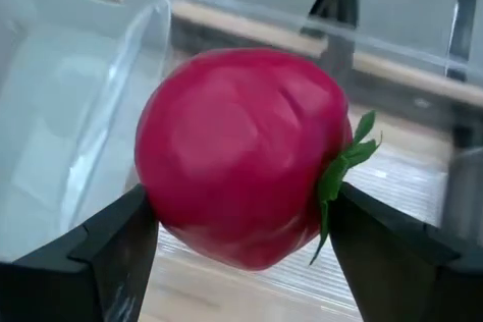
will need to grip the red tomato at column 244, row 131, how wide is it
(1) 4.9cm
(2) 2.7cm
(1)
